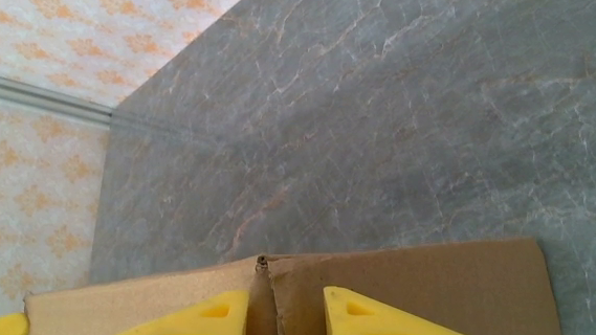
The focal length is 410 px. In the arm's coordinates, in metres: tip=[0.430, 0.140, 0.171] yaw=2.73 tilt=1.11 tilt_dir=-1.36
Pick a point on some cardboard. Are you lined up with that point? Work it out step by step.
Cardboard: at (483, 289)
Spot straight below the gripper: (289, 308)
Gap right in the picture: about 0.008 m
Gap up in the picture: about 0.006 m
Picture right, in the arm's axes = (cos(yaw), sin(yaw)) = (cos(2.73), sin(2.73)) = (-0.916, 0.400)
Picture up, in the arm's axes = (-sin(yaw), cos(yaw)) = (-0.400, -0.916)
Move = gap right * picture right + gap up * picture up = 0.008 * (-0.916, 0.400) + 0.006 * (-0.400, -0.916) = (-0.010, -0.002) m
New position = tip + move = (0.430, 0.140) + (-0.010, -0.002) = (0.420, 0.138) m
Length of the move = sqrt((-0.010)^2 + (-0.002)^2) = 0.010 m
Lined up (within 0.02 m)? 0.010 < 0.02, so yes
